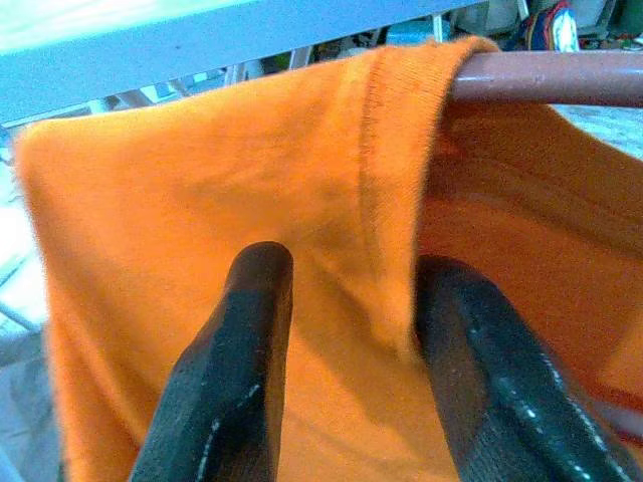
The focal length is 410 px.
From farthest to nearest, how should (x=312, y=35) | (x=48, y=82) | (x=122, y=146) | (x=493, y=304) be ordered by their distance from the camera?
(x=312, y=35)
(x=48, y=82)
(x=122, y=146)
(x=493, y=304)

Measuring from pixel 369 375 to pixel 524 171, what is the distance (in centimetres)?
6.7

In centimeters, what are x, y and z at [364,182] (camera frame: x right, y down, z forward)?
(0.7, -1.2, 8.1)

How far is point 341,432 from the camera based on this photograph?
0.122m

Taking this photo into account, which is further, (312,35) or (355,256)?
(312,35)

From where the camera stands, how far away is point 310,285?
0.101 m

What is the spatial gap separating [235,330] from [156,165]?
0.053 metres

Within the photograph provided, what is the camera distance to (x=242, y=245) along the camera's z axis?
0.357 feet

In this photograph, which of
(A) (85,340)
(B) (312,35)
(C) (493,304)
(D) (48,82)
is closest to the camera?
(C) (493,304)

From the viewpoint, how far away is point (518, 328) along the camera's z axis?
0.066 metres

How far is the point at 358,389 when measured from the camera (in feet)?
0.384

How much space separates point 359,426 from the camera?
119 millimetres

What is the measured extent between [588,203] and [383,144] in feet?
0.198

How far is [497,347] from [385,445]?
6.9 centimetres

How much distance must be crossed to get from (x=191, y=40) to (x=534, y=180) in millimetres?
277

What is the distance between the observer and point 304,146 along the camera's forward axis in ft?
0.273

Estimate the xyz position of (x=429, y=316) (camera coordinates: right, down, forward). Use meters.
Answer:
(0.021, 0.016, 0.085)

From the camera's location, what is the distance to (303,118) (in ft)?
0.259

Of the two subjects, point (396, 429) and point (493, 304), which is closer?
point (493, 304)

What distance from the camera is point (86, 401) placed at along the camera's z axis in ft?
0.407

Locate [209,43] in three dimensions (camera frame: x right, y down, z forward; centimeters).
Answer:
(-8.8, -14.6, 29.8)
